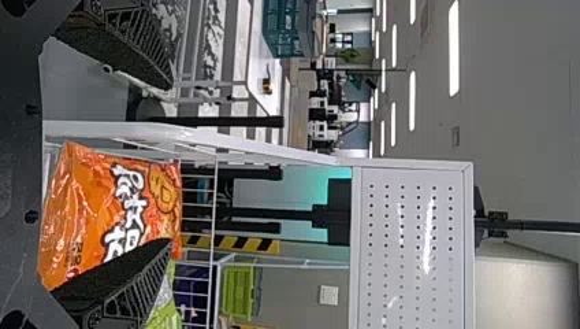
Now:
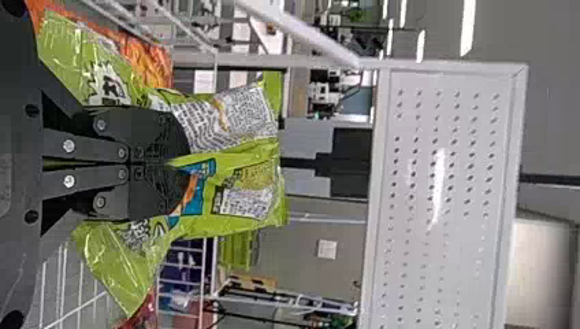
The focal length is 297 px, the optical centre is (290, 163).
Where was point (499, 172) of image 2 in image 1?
[459, 252]
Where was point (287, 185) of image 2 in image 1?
[287, 234]
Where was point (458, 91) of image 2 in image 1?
[419, 184]
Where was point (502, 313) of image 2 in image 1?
out of view
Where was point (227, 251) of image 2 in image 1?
[229, 300]
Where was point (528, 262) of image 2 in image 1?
[533, 304]
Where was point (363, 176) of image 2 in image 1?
hidden
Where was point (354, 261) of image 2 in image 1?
hidden
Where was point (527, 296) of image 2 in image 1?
out of view
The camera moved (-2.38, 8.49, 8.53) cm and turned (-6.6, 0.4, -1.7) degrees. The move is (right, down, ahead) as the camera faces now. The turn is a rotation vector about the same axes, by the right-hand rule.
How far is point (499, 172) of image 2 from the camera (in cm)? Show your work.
In image 1: (459, 252)
Lens distortion: small
Corrected for the turn = (459, 252) rotated by (6.6, -0.4, 1.7) degrees = (449, 220)
Disparity in x = 449 - 499 = -50 px
Pixels from centre = 449 - 290 = 159 px
Depth = (focal length × move right - pixels from centre × move ahead) / disparity = (297 × (-2.38) - 159 × 8.53) / (-50) = (-706.86 - 1356.27) / (-50) = -2063.13 / (-50) = 41.3 cm
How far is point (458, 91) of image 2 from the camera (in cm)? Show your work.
In image 1: (419, 184)
Lens distortion: small
Corrected for the turn = (419, 184) rotated by (6.6, -0.4, 1.7) degrees = (416, 154)
Disparity in y = 154 - 91 = 63 px
Pixels from centre = 154 - 163 = -9 px
Depth = (focal length × move down - pixels from centre × move ahead) / disparity = (297 × 8.49 - (-9) × 8.53) / 63 = (2521.53 - (-76.77)) / 63 = 2598.3 / 63 = 41.2 cm
